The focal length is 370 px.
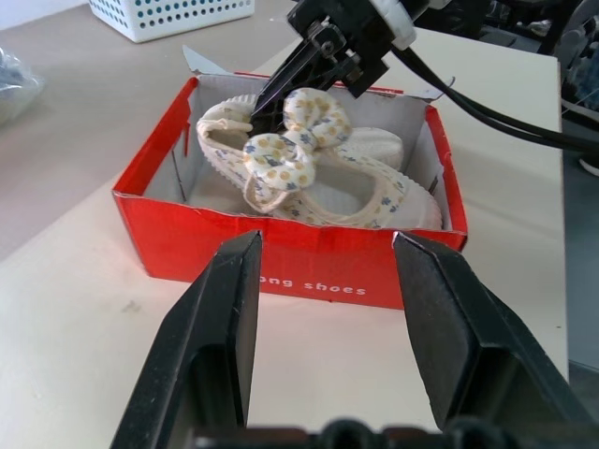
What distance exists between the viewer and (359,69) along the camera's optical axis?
0.655ft

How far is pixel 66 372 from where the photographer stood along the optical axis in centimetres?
19.3

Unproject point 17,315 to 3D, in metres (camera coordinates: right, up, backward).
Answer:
(-0.165, -0.052, -0.213)

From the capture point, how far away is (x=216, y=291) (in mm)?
69

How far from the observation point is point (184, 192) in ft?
0.866

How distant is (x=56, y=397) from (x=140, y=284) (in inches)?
2.83

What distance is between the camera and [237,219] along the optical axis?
0.185 metres

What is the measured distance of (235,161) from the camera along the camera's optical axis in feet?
0.656

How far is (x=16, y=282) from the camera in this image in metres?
0.227

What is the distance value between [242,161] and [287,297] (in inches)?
3.51

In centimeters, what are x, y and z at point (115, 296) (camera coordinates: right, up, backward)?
(-11.2, -4.3, -22.4)

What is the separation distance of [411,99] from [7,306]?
11.65 inches

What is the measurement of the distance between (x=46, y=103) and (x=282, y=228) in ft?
1.082

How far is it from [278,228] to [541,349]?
136mm

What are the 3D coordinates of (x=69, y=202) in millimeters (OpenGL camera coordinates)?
(-173, 18, -275)

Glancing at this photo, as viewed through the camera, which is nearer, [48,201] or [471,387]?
[471,387]

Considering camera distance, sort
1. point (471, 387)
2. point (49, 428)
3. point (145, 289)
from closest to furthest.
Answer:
point (471, 387) < point (49, 428) < point (145, 289)

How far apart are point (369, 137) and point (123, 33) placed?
1.369 ft

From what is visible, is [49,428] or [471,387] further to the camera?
[49,428]

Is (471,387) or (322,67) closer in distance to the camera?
(471,387)

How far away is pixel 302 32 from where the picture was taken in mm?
197

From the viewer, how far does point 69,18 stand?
0.527 meters

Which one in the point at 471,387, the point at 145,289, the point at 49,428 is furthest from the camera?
the point at 145,289
